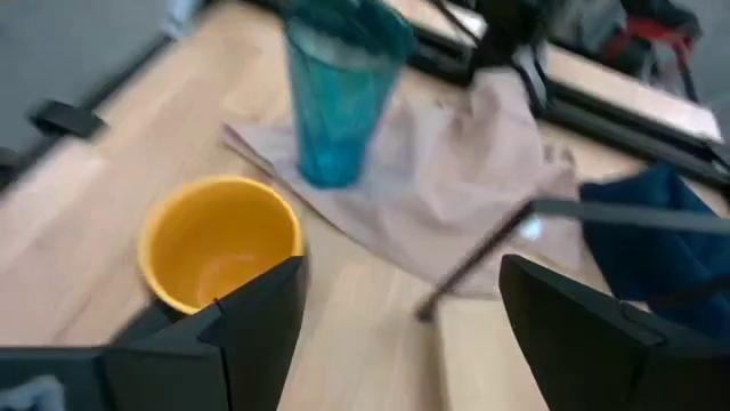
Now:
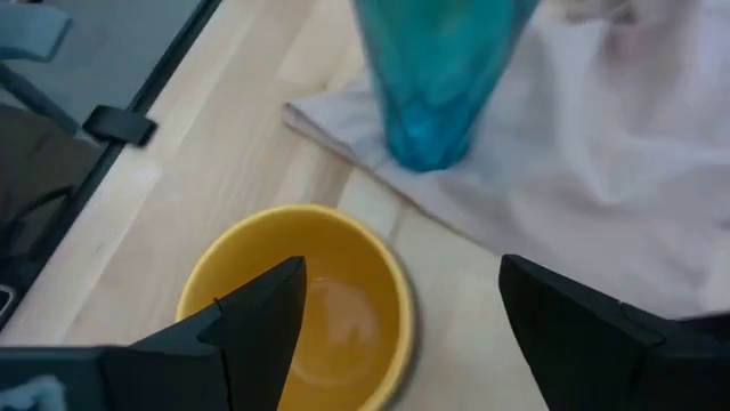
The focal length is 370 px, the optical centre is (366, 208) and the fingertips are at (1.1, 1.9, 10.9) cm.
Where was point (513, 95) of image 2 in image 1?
[392, 144]
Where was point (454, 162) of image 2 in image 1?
[346, 184]
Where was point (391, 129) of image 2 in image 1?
[304, 154]
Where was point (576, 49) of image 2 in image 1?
[434, 123]
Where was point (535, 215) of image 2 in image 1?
[398, 226]
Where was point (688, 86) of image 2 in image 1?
[497, 158]
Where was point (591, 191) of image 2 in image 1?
[435, 214]
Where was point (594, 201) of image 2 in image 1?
[437, 221]
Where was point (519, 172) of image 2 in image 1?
[390, 197]
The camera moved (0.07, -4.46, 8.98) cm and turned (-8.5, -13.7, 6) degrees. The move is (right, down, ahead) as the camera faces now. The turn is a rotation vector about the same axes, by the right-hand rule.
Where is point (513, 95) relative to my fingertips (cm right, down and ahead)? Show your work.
Match in image 1: (392, 144)
Lens distortion: small
Without the rotation = (392, 144) rotated by (8.5, 13.7, -6) degrees = (476, 73)
Disparity in x = 476 - 513 = -37 px
Pixels from centre = 476 - 366 = 110 px
Depth = (focal length × move right - pixels from centre × move ahead) / disparity = (370 × 0.07 - 110 × 8.98) / (-37) = (25.9 - 987.8) / (-37) = -961.9 / (-37) = 26.0 cm
Right of the camera = (x - centre x) × depth / focal length = (513 - 366) × 26.0 / 370 = 10.3 cm
Down from the camera = (y - centre y) × depth / focal length = (95 - 208) × 26.0 / 370 = -7.9 cm
From the fingertips = (right, down, depth) - fingertips = (10.3, -7.9, 26.0) - (1.1, 1.9, 10.9) = (9.2, -9.8, 15.1) cm
Is that point where the fingertips would close? no
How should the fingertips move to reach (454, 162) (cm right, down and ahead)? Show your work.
Match in image 1: (346, 184)
Lens distortion: small
Without the rotation = (346, 184) rotated by (8.5, 13.7, -6) degrees = (430, 125)
Disparity in y = 125 - 162 = -37 px
Pixels from centre = 125 - 208 = -83 px
Depth = (focal length × move down - pixels from centre × move ahead) / disparity = (370 × (-4.46) - (-83) × 8.98) / (-37) = (-1650.2 - (-745.34)) / (-37) = -904.86 / (-37) = 24.5 cm
Right of the camera = (x - centre x) × depth / focal length = (454 - 366) × 24.5 / 370 = 5.8 cm
Down from the camera = (y - centre y) × depth / focal length = (162 - 208) × 24.5 / 370 = -3.0 cm
From the fingertips = (right, down, depth) - fingertips = (5.8, -3.0, 24.5) - (1.1, 1.9, 10.9) = (4.7, -4.9, 13.6) cm
Is that point where the fingertips would close? no
